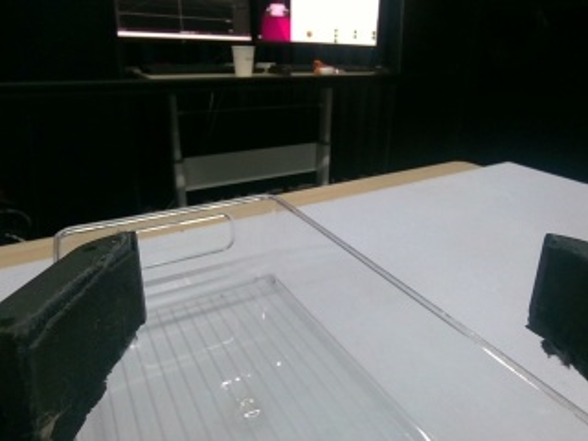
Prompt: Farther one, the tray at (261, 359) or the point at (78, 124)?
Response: point at (78, 124)

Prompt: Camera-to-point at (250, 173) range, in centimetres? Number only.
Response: 201.5

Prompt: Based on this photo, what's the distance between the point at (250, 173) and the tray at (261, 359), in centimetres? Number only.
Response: 178.8

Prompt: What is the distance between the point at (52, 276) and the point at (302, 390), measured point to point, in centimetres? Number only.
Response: 20.9

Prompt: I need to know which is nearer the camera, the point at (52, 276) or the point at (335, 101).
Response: point at (52, 276)

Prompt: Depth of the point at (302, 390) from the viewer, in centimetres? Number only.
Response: 24.6

